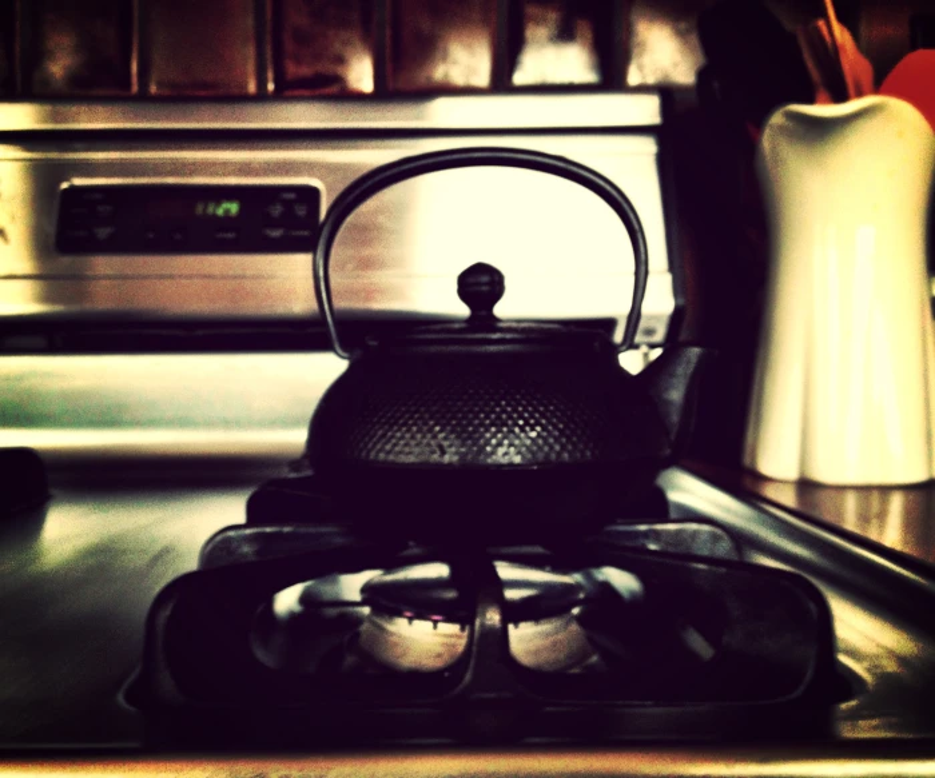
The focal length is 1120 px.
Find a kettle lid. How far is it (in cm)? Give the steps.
Location: (492, 328)
Edge pixels: (369, 342), (615, 347)
Span in the image = √((615 - 369)² + (347 - 342)²) = 246 px
Actual span ≈ 11.3 cm
Depth = focal length × actual span / span in the image = 1120 × 11.3 / 246 = 51.4 cm
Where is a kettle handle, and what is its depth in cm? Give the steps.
Location: (476, 160)
Edge pixels: (323, 219), (633, 211)
Span in the image = √((633 - 323)² + (219 - 211)²) = 310 px
Actual span ≈ 15.9 cm
Depth = focal length × actual span / span in the image = 1120 × 15.9 / 310 = 57.4 cm
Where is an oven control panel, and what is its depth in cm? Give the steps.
Location: (187, 219)
Edge pixels: (59, 219), (318, 216)
Span in the image = √((318 - 59)² + (219 - 216)²) = 259 px
Actual span ≈ 18.9 cm
Depth = focal length × actual span / span in the image = 1120 × 18.9 / 259 = 81.7 cm
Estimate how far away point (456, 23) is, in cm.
87.0
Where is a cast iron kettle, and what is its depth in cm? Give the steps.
Location: (493, 399)
Edge pixels: (341, 375), (688, 426)
Span in the image = √((688 - 341)² + (426 - 375)²) = 351 px
Actual span ≈ 15.3 cm
Depth = focal length × actual span / span in the image = 1120 × 15.3 / 351 = 48.8 cm
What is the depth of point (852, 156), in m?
0.688
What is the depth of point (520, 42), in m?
0.880
